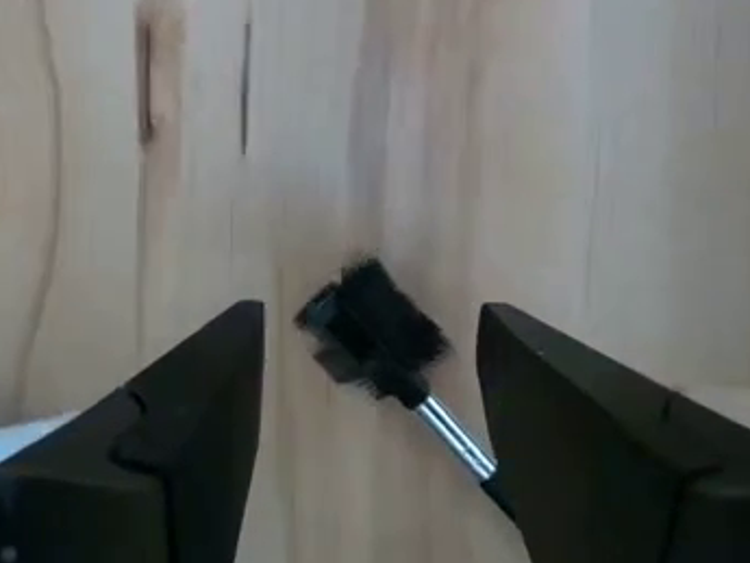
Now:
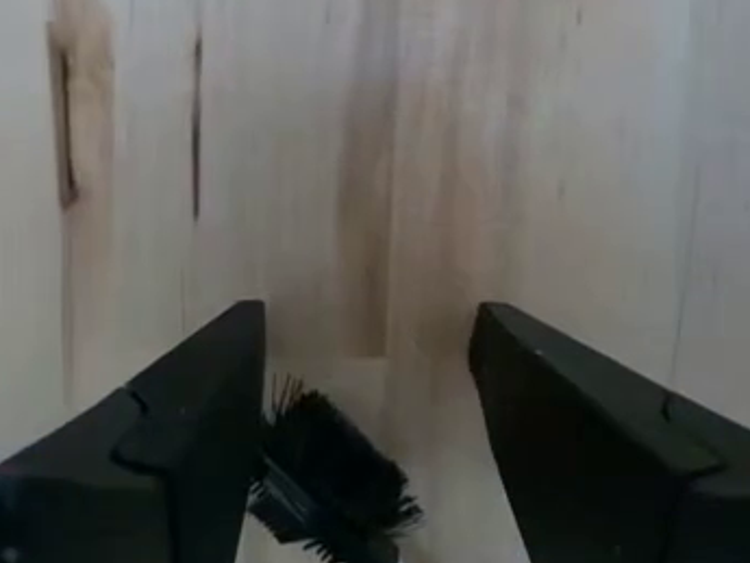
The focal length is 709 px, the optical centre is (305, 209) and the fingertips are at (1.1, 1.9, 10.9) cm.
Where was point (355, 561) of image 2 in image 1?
[400, 393]
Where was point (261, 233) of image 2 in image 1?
[291, 166]
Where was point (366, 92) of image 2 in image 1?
[369, 64]
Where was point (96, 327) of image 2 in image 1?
[164, 234]
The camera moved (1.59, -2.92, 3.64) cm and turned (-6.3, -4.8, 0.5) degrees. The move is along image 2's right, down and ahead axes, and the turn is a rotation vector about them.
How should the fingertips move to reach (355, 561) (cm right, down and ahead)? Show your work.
Match in image 1: (400, 393)
Lens distortion: small
Corrected for the turn = (400, 393) rotated by (6.3, 4.8, -0.5) degrees = (460, 313)
Parallax in y = 313 - 561 = -248 px
Pixels from centre = 313 - 209 = 104 px
Depth = (focal length * move down - pixels from centre * move ahead) / parallax = (709 * (-2.92) - 104 * 3.64) / (-248) = (-2070.28 - 378.56) / (-248) = -2448.84 / (-248) = 9.9 cm
Right of the camera = (x - centre x) * depth / focal length = (355 - 305) * 9.9 / 709 = 0.7 cm
Down from the camera = (y - centre y) * depth / focal length = (561 - 209) * 9.9 / 709 = 4.9 cm
Offset = (right, down, depth) - fingertips = (0.7, 4.9, 9.9) - (1.1, 1.9, 10.9) = (-0.4, 3.0, -1.0) cm
Would closing now pinch that exact spot? no
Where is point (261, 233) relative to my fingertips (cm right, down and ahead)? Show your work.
Match in image 1: (291, 166)
Lens distortion: small
Corrected for the turn = (291, 166) rotated by (6.3, 4.8, -0.5) degrees = (350, 87)
Parallax in y = 87 - 233 = -146 px
Pixels from centre = 87 - 209 = -122 px
Depth = (focal length * move down - pixels from centre * move ahead) / parallax = (709 * (-2.92) - (-122) * 3.64) / (-146) = (-2070.28 - (-444.08)) / (-146) = -1626.2 / (-146) = 11.1 cm
Right of the camera = (x - centre x) * depth / focal length = (261 - 305) * 11.1 / 709 = -0.7 cm
Down from the camera = (y - centre y) * depth / focal length = (233 - 209) * 11.1 / 709 = 0.4 cm
Offset = (right, down, depth) - fingertips = (-0.7, 0.4, 11.1) - (1.1, 1.9, 10.9) = (-1.8, -1.5, 0.2) cm
Would closing now pinch that exact spot? maybe
